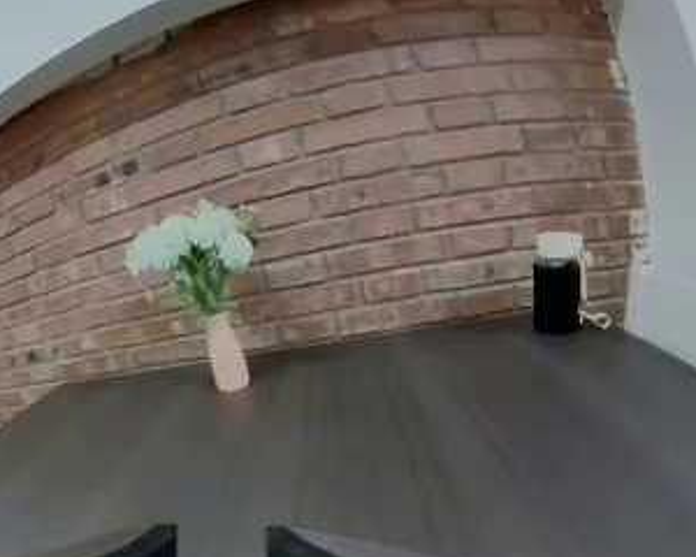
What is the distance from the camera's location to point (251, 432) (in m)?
0.40

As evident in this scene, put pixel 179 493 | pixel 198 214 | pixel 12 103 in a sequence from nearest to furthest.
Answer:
pixel 179 493 → pixel 198 214 → pixel 12 103

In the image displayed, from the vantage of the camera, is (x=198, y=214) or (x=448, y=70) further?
(x=448, y=70)

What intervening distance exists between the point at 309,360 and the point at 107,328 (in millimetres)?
478

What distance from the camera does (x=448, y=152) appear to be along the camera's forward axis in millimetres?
680

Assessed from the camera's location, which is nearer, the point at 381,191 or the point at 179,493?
the point at 179,493

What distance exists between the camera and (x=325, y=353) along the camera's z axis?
635 millimetres

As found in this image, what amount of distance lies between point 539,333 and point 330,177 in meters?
0.45

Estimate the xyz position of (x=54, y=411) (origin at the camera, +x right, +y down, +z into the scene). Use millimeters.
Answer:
(-569, 251, 494)

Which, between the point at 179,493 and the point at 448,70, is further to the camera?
the point at 448,70

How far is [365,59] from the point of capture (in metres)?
0.65

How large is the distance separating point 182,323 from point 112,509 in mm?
468

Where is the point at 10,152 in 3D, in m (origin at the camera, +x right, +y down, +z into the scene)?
(-0.753, -0.360, 0.585)

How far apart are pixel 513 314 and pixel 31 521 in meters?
0.84

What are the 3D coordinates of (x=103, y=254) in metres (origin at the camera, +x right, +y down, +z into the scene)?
(-0.515, -0.076, 0.644)

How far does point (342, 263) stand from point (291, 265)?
0.317 feet

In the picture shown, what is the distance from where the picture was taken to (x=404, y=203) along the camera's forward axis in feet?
2.25

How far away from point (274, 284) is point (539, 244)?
0.47 metres

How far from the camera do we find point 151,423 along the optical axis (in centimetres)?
43.3

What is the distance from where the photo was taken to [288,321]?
69.8cm

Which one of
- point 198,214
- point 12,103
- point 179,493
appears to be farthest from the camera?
point 12,103

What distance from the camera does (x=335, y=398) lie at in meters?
0.47

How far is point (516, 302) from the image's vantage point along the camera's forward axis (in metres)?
0.73
